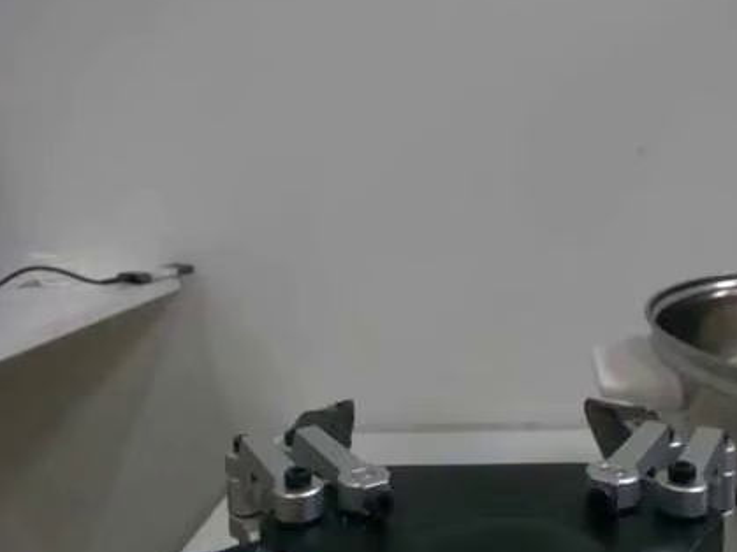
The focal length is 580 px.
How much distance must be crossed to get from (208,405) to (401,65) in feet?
1.608

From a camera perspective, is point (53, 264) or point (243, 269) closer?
point (243, 269)

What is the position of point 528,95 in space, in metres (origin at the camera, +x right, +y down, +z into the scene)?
(0.178, -0.200, 0.624)

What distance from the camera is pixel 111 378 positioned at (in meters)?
0.806

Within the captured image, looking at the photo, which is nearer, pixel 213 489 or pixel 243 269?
pixel 243 269

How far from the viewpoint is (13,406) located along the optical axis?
0.848 m

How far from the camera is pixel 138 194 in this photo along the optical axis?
75.2 cm

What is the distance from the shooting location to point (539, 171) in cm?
63.5

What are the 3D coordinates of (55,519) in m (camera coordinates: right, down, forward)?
(-0.434, 0.341, 0.866)

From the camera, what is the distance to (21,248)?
2.636 feet

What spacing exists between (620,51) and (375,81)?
272 millimetres

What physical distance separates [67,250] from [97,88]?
20.8cm

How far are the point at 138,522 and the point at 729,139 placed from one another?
0.896 metres

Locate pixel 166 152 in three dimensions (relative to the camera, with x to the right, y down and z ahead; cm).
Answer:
(-24.2, -15.0, 73.4)

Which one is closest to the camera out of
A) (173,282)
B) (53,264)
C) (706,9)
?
(706,9)

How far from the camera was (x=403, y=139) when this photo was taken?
0.665m

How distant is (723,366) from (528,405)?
17.30 inches

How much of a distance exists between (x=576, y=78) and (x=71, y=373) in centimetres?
73.9

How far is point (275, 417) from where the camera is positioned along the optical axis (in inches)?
30.05

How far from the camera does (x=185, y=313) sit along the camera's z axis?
766 mm

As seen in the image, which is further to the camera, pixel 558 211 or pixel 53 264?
pixel 53 264

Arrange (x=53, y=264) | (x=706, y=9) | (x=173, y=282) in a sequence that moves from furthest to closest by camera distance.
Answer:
(x=53, y=264), (x=173, y=282), (x=706, y=9)

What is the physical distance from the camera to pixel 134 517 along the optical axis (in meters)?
0.837
